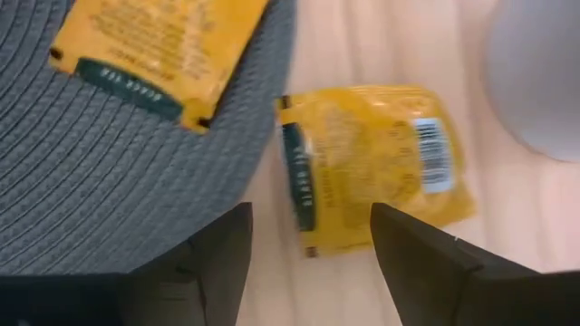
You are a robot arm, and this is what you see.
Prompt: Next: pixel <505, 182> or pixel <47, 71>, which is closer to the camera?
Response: pixel <47, 71>

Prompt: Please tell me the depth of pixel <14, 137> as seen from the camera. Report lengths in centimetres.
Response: It's about 10.9 centimeters away.

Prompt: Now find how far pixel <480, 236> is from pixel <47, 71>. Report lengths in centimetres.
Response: ~19.2 centimeters

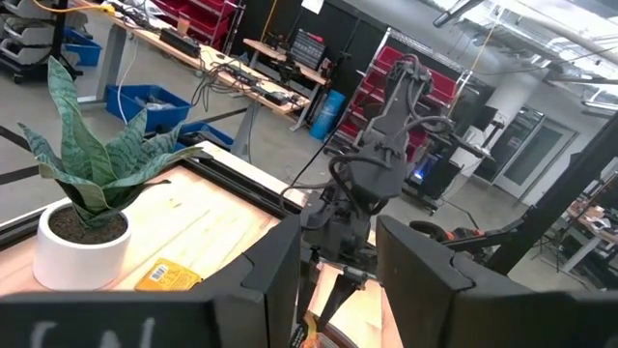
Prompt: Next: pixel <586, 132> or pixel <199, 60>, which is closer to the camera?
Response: pixel <199, 60>

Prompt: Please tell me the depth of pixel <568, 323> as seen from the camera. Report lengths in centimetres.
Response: It's about 3.6 centimeters away.

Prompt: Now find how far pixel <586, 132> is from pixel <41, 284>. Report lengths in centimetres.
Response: ~585.9 centimeters

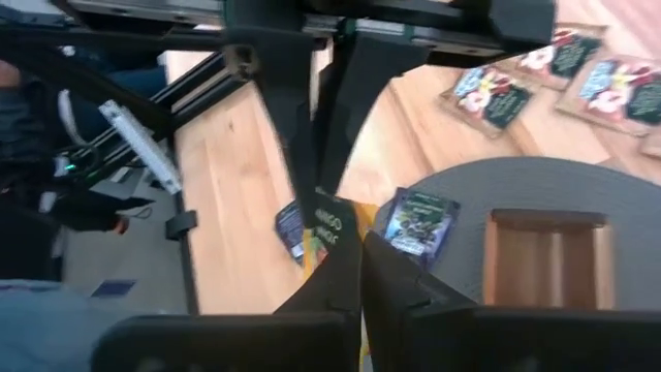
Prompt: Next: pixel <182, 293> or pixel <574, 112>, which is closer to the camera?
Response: pixel <574, 112>

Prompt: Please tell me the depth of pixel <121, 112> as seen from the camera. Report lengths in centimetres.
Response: It's about 46.1 centimeters away.

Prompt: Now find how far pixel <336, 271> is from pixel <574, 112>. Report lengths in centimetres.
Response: ~32.8 centimeters

